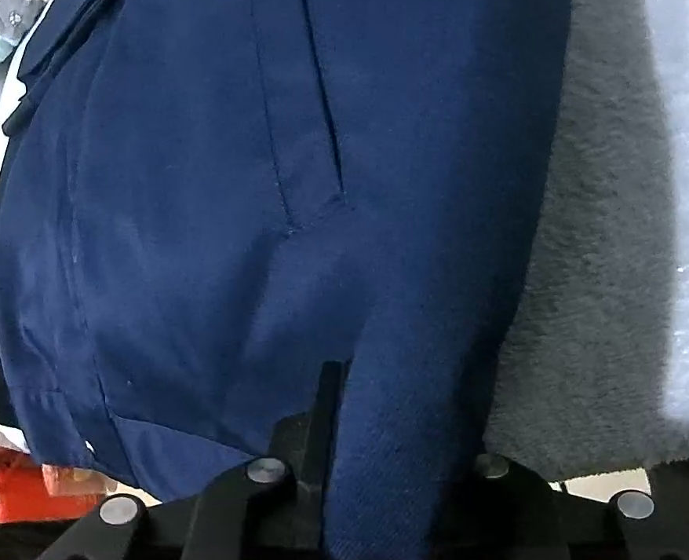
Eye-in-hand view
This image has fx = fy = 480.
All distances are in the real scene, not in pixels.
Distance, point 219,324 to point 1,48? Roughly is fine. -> Straight line: 110 cm.
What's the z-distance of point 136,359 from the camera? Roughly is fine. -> It's roughly 19 cm from the lens.
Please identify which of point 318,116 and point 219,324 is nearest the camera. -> Point 318,116, it seems.
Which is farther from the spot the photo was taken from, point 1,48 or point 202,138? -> Point 1,48 is deeper.
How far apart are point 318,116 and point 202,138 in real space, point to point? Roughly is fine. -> My estimate is 5 cm.
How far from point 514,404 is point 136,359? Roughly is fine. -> They're about 15 cm apart.
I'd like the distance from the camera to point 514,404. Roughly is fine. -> Roughly 11 cm from the viewpoint.
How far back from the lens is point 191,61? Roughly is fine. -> Close to 17 cm.
